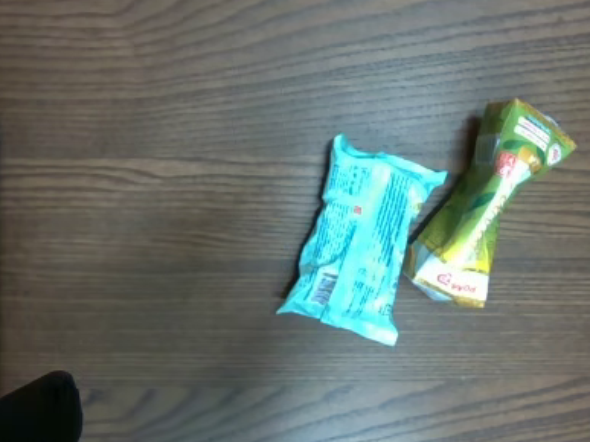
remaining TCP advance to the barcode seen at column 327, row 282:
20.8 cm.
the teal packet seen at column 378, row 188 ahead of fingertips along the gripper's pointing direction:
23.3 cm.
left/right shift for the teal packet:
3.2 cm right.
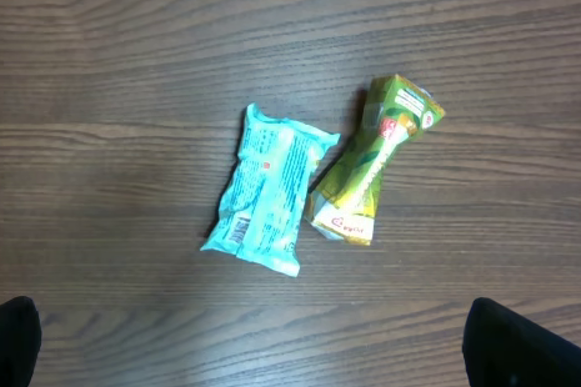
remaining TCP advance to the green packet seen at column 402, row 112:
21.4 cm.
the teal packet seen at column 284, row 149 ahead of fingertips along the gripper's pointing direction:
23.2 cm.
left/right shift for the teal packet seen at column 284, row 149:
3.2 cm right.
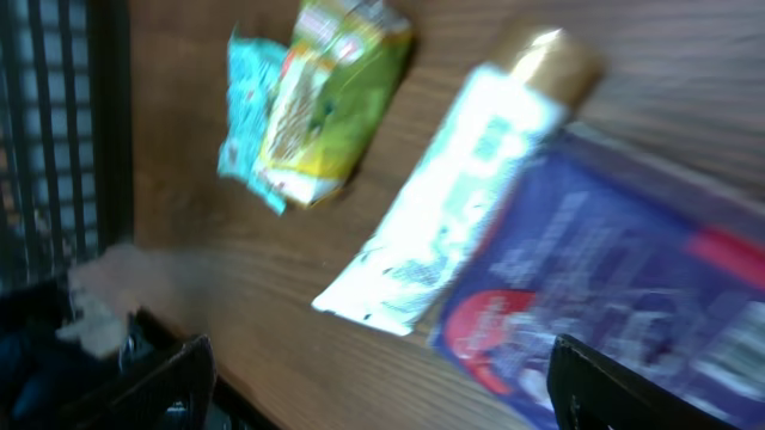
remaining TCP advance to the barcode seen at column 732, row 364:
3.0 cm.
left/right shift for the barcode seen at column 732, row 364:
12.5 cm right.
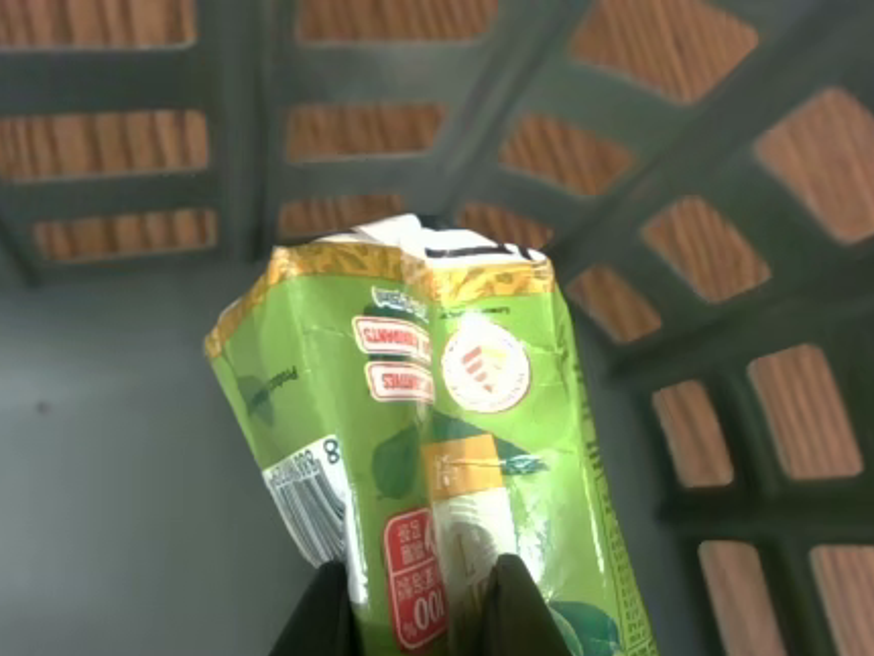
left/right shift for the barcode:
1.0 cm left.
